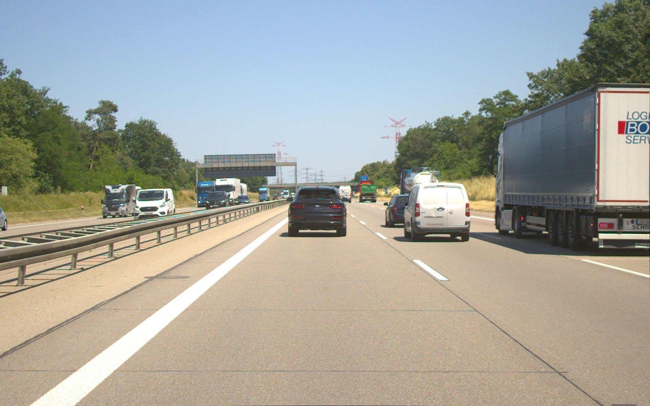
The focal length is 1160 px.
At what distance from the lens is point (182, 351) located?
11140 millimetres

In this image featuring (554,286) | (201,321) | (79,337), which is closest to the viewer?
(79,337)

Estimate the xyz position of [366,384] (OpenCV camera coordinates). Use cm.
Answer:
(35, 147, 923)

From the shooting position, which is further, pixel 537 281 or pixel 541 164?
pixel 541 164

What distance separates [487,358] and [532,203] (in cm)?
2704

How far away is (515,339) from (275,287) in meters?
7.02

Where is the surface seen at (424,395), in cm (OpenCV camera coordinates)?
(77, 147, 874)

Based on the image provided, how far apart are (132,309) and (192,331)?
2574 mm

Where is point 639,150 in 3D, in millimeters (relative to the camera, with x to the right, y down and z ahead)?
(7166, -1090, 26239)

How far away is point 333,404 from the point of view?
830 cm

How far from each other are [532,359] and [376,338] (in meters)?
1.98

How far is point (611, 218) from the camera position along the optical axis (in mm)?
26658

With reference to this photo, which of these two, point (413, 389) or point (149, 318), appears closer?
point (413, 389)

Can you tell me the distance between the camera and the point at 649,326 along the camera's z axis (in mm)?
13299

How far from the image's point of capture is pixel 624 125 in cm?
2599

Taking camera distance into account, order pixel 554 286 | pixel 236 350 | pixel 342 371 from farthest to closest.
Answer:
1. pixel 554 286
2. pixel 236 350
3. pixel 342 371

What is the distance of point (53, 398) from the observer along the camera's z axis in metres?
8.52

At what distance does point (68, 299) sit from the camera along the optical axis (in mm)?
16422

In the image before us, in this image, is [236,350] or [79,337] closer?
[236,350]

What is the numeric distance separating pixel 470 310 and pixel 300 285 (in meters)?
4.42

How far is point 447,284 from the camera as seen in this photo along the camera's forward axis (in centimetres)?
1925

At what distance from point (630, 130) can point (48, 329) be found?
17.0m

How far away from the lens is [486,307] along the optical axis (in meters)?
15.6
